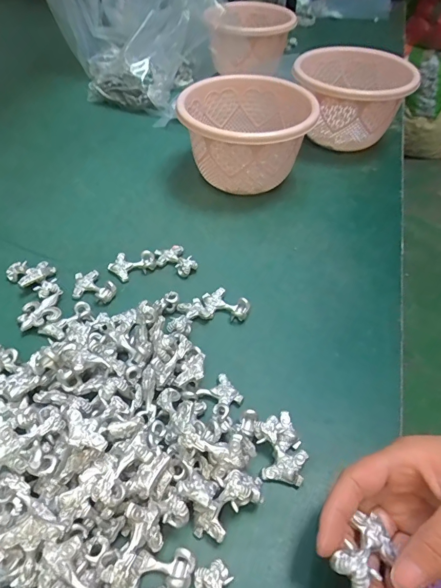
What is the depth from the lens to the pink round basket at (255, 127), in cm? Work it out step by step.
Opposite edges: (176, 112), (319, 112)
Physical size parallel to the image plane ≈ 16.1 cm
Apparent size = 319 - 176 = 143 px
Focal length ≈ 400 px
Depth = focal length × physical size / apparent size = 400 × 16.1 / 143 = 45.0 cm
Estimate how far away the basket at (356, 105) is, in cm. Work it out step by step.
Opposite edges: (292, 75), (420, 75)
Physical size parallel to the image plane ≈ 16.7 cm
Apparent size = 420 - 292 = 128 px
Depth = focal length × physical size / apparent size = 400 × 16.7 / 128 = 52.2 cm
